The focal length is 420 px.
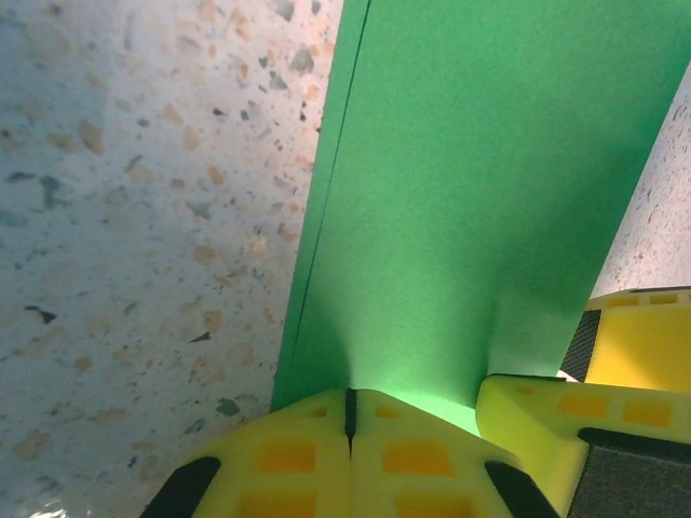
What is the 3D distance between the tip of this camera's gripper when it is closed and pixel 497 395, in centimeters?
4.0

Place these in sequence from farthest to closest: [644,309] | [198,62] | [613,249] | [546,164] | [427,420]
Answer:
[613,249], [644,309], [546,164], [427,420], [198,62]

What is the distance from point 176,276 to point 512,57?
0.076m

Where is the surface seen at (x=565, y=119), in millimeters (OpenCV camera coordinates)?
(52, -33, 99)

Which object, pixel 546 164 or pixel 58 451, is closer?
pixel 58 451

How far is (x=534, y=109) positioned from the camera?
0.093 metres

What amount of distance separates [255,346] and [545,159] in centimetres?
8.0

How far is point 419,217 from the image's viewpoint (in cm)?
8.6

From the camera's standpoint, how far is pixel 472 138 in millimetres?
86

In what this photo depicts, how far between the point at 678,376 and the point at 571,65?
0.342ft

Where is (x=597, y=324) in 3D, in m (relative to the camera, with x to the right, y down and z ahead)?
(0.087, 0.023, 0.144)

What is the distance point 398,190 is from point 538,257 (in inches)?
2.15

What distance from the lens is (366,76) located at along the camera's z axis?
6.8cm

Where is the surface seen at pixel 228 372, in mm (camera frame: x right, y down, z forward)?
(-20, 20, 71)

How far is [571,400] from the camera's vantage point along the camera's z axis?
0.094m

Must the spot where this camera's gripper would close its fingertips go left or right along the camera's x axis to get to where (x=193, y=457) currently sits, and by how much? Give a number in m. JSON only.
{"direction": "left", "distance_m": 0.025}

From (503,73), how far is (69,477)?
0.103m

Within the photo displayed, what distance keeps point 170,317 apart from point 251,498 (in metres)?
0.027

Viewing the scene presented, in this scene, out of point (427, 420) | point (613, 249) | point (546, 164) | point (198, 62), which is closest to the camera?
point (198, 62)

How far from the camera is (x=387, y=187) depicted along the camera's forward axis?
0.257ft

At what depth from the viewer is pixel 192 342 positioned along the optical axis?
0.214 feet

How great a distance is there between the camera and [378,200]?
0.078 metres

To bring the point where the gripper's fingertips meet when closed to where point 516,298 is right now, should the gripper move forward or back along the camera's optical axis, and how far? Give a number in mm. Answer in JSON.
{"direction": "forward", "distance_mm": 23}

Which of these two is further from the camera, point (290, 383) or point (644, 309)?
point (644, 309)

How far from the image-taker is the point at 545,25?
0.085 metres

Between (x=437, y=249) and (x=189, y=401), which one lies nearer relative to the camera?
(x=189, y=401)

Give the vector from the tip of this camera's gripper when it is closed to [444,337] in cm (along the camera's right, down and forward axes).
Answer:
(2.3, -1.5, 1.2)
